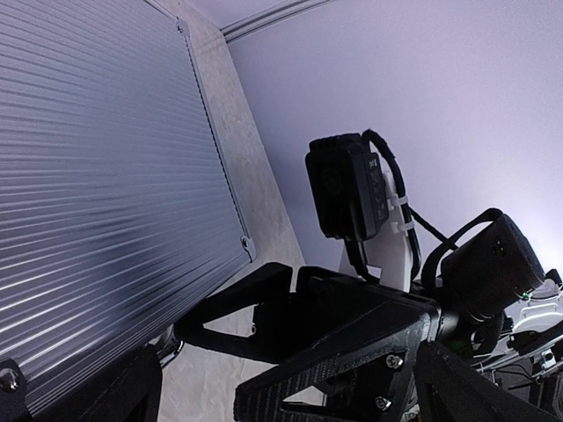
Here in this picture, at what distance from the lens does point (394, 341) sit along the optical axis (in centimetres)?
10.7

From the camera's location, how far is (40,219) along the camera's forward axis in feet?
0.245

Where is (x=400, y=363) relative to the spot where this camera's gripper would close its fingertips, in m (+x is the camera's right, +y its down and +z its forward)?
(0.047, 0.011, 0.016)

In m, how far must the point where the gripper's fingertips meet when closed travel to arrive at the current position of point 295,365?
0.005

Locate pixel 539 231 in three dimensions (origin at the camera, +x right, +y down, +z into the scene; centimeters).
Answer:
(62.6, 4.8, 57.4)

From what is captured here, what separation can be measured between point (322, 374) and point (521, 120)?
0.745 m

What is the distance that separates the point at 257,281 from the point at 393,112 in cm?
55.7

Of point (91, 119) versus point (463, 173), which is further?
point (463, 173)

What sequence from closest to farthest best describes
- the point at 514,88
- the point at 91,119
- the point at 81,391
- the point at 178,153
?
the point at 81,391 < the point at 91,119 < the point at 178,153 < the point at 514,88

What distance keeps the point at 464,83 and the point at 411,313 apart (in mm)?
651

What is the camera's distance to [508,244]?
0.157 m

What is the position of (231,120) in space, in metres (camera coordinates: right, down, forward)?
(-0.079, -0.144, 0.470)

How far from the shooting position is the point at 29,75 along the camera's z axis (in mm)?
77

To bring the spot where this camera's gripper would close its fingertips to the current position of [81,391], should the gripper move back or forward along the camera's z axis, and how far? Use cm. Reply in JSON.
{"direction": "back", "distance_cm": 3.3}

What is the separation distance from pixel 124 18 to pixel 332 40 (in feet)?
1.875

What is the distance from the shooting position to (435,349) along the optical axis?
0.081 metres

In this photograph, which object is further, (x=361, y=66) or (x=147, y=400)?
(x=361, y=66)

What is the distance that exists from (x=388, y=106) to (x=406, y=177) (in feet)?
0.509

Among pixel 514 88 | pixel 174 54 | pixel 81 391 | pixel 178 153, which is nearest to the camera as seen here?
pixel 81 391

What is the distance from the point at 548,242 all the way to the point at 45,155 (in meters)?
0.893

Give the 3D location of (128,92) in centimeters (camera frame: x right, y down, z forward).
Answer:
(-7.7, -6.0, 13.5)

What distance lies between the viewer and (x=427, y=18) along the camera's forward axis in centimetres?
55.1

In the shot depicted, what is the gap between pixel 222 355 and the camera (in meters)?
0.246

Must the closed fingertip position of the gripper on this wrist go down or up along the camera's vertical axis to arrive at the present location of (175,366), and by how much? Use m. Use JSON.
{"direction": "down", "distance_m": 0.055}

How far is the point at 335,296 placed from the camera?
0.560ft

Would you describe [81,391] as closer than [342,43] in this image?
Yes

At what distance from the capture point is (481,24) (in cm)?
52.2
